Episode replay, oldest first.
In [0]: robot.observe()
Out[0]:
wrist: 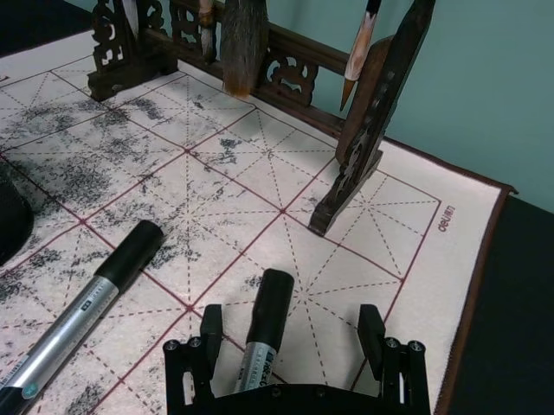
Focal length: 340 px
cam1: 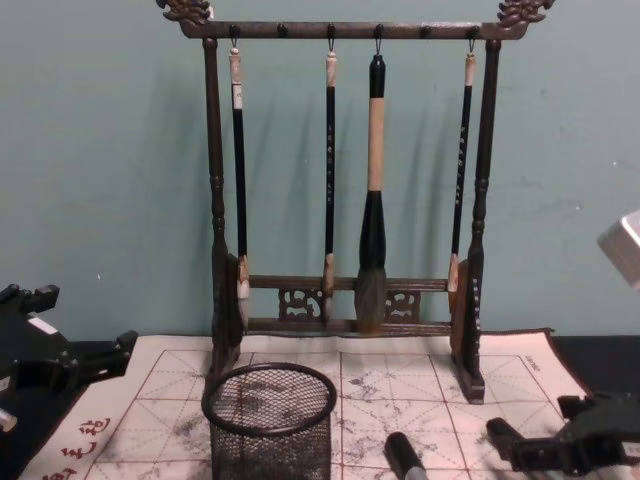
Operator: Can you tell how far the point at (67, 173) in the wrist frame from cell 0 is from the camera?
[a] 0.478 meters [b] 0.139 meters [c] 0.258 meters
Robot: c
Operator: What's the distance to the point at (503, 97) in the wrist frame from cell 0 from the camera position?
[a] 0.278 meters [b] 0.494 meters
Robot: a
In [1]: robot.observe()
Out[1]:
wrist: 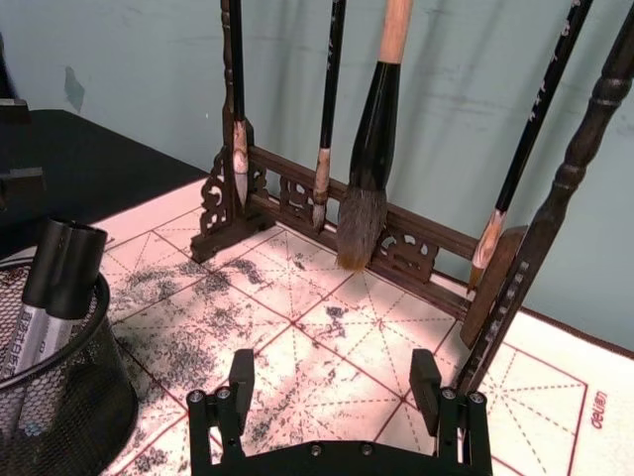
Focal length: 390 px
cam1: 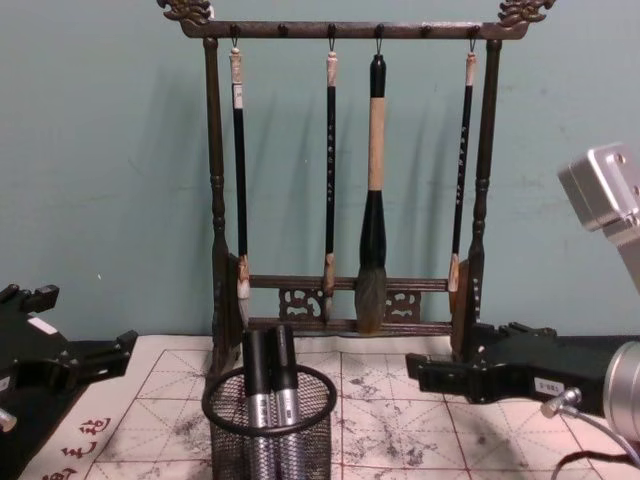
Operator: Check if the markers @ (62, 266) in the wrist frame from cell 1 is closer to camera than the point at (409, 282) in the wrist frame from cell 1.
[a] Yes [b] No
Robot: a
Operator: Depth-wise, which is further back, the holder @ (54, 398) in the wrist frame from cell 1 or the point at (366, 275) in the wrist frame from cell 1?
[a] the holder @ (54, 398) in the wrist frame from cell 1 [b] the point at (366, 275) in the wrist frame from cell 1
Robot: b
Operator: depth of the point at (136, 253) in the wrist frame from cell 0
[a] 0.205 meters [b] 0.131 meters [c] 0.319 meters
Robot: a
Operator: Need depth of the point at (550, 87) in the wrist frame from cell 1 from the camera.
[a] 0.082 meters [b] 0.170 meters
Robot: b
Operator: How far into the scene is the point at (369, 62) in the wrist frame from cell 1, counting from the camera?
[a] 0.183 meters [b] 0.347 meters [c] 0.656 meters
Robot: b
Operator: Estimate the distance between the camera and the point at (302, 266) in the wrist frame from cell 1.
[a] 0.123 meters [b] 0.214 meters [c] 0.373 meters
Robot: c
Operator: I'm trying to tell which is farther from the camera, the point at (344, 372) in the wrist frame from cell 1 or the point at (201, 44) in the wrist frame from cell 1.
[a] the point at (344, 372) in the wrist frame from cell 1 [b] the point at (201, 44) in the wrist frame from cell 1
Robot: b
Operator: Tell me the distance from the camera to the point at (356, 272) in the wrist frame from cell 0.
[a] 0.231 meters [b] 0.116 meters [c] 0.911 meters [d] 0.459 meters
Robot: a
